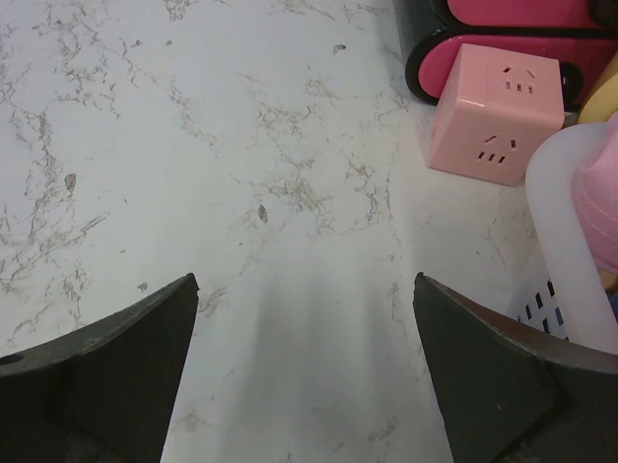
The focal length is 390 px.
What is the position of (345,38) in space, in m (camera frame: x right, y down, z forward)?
(0.032, -0.168, 0.334)

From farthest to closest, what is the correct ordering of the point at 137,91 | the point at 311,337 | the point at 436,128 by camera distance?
the point at 137,91
the point at 436,128
the point at 311,337

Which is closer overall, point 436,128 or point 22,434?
point 22,434

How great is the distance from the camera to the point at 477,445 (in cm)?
9.6

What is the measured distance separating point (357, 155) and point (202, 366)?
0.166 m

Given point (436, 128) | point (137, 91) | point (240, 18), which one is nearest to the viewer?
point (436, 128)

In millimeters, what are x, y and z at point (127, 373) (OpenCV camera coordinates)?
(-44, 35, 93)

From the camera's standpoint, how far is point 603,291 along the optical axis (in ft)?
0.340

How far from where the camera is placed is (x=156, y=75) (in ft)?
0.997

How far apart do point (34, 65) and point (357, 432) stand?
1.166 ft

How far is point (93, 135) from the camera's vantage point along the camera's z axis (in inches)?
10.62

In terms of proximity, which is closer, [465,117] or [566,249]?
[566,249]

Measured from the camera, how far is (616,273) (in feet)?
0.426

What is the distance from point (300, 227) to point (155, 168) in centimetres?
10.6

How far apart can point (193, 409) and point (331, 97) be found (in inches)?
9.12

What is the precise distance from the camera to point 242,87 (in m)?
0.299

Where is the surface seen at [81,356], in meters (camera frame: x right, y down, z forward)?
(-0.046, 0.025, 0.076)

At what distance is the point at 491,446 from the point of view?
88 mm

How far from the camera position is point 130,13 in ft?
1.134

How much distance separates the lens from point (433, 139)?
0.259 meters

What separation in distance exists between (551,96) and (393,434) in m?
0.200

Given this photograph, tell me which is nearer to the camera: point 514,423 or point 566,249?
point 514,423
